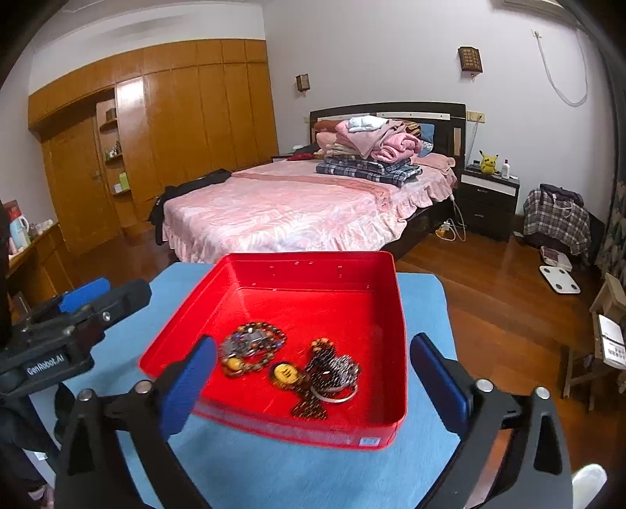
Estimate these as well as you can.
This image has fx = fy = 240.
### How far does pixel (265, 127) lie from the point of view of this shot?
Around 3.20 meters.

### From the camera, how far is pixel (401, 122)?
Around 1.09 meters.

### How far would I have to move to get from pixel (415, 226) to pixel (451, 99) in a straight line?
Around 1.38 meters.

